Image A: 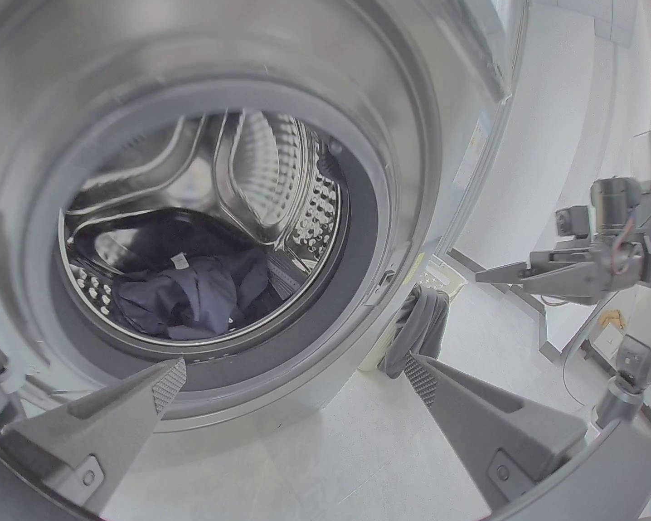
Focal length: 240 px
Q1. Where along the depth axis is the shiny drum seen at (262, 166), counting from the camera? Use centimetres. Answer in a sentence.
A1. The shiny drum seen at (262, 166) has a depth from the camera of 42.0 centimeters.

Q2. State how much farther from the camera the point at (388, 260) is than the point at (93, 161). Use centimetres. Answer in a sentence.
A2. The distance from the camera to the point at (388, 260) exceeds that to the point at (93, 161) by 22.0 centimeters.

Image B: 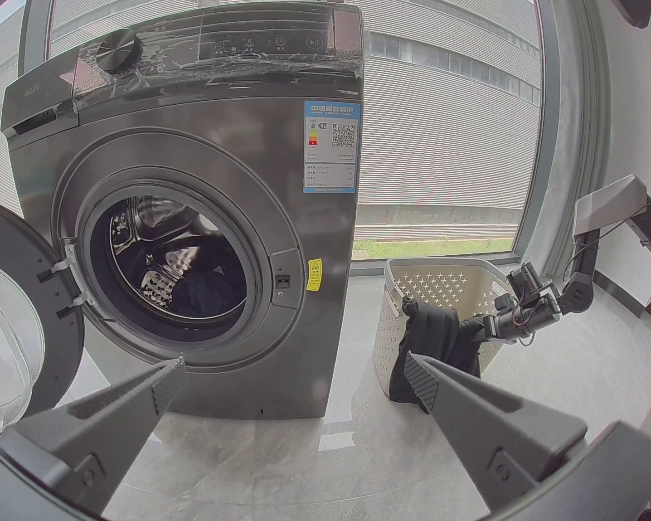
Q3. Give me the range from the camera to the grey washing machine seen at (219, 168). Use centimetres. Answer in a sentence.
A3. In this image, the depth of the grey washing machine seen at (219, 168) is roughly 25.3 centimeters.

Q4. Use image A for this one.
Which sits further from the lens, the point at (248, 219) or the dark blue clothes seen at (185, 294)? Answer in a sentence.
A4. Of the two, the dark blue clothes seen at (185, 294) and the point at (248, 219), the farther is the point at (248, 219).

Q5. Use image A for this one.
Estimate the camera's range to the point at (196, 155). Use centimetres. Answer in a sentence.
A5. The camera is separated from the point at (196, 155) by 31.3 centimeters.

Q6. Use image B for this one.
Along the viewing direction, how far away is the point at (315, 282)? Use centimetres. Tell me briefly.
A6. The point at (315, 282) is at a depth of 34.9 centimeters.

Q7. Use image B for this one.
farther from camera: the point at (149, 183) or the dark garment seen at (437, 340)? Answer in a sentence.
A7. Comparing the point at (149, 183) with the dark garment seen at (437, 340), the object at greater depth is the dark garment seen at (437, 340).

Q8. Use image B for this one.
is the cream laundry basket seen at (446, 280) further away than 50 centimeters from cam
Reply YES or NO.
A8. YES.

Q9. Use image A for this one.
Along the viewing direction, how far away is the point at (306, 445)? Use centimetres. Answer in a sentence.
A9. The photo places the point at (306, 445) at a depth of 48.4 centimeters.

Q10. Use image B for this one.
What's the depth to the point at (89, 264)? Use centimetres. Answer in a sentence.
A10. The point at (89, 264) lies at roughly 27.7 centimeters from the camera.

